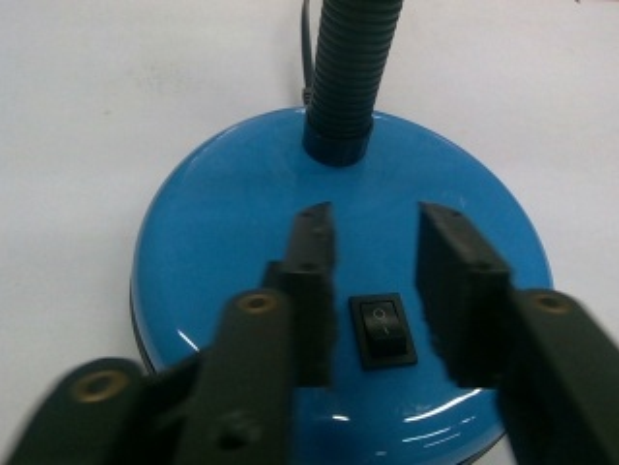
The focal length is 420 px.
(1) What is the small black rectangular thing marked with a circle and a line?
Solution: A rocker switch
(2) Tell me the distance between the black switch seen at 383,330 and point 558,119. A rough figure will do. Reply in plain English.
Solution: Point 558,119 lies at a distance from the black switch seen at 383,330 of about 19 centimetres.
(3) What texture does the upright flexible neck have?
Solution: Ridged, with rings around it
(4) What's the camera depth reading for the black switch seen at 383,330? A rough figure will do. Reply in plain English.
Solution: Relative to the camera, the black switch seen at 383,330 sits at a depth of 11 centimetres.
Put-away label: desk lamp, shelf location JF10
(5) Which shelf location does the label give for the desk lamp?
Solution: JF10
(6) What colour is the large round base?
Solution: The large round base is blue.
